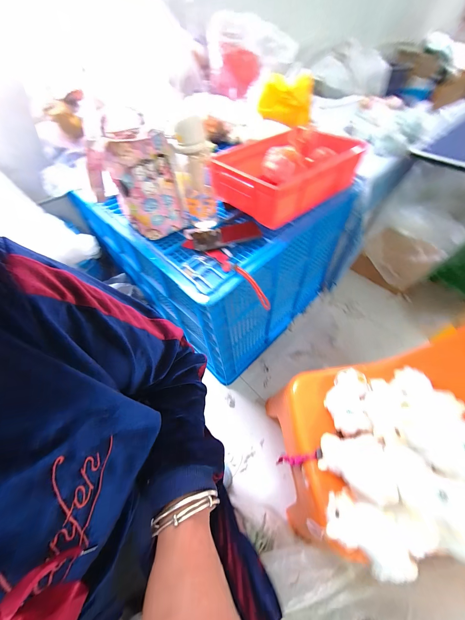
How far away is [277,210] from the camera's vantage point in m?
0.506

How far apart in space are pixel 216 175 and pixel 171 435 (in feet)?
1.857

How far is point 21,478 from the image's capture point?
141 mm

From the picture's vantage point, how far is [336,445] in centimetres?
42.1

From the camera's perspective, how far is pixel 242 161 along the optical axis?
1.993 feet

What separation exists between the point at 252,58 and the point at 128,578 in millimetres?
1437

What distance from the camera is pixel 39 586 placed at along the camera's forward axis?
15.6 cm

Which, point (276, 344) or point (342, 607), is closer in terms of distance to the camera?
point (342, 607)

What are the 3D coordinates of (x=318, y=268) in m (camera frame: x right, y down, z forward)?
(0.323, -0.157, 0.820)

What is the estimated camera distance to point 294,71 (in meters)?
1.116

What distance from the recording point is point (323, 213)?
1.924 ft

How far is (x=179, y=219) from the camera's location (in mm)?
554

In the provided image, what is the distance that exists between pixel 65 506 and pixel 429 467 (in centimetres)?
47.6

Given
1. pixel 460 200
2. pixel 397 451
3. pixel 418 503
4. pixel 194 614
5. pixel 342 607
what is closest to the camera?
pixel 194 614

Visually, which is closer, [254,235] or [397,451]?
[397,451]

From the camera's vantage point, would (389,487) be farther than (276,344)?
No

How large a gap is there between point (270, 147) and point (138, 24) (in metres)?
0.637

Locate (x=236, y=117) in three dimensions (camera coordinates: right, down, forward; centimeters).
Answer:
(1.6, -79.1, 89.3)

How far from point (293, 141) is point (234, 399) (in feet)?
2.755

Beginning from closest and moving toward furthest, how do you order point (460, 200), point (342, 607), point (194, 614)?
point (194, 614), point (342, 607), point (460, 200)

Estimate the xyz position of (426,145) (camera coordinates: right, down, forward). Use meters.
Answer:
(0.632, -0.537, 0.709)

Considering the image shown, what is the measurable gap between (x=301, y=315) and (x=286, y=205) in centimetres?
57.8

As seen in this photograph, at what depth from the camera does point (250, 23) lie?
774mm
